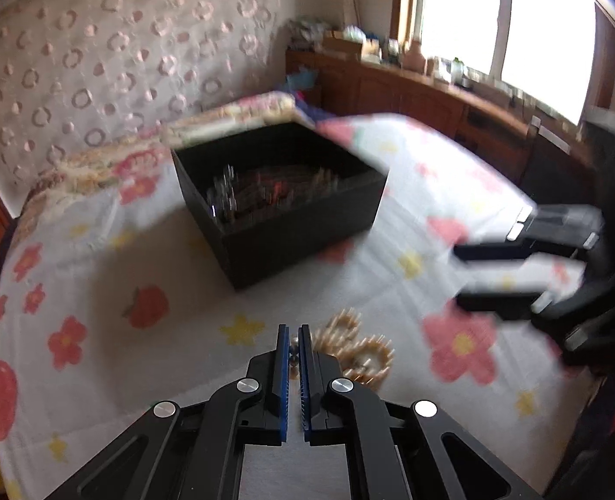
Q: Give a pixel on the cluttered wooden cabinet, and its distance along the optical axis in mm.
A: (425, 97), 1142 mm
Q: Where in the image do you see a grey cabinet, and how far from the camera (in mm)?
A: I can't answer that: there isn't a grey cabinet in the photo.
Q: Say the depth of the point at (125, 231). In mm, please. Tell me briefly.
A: About 206 mm.
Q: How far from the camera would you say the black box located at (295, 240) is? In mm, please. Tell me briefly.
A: Roughly 170 mm.
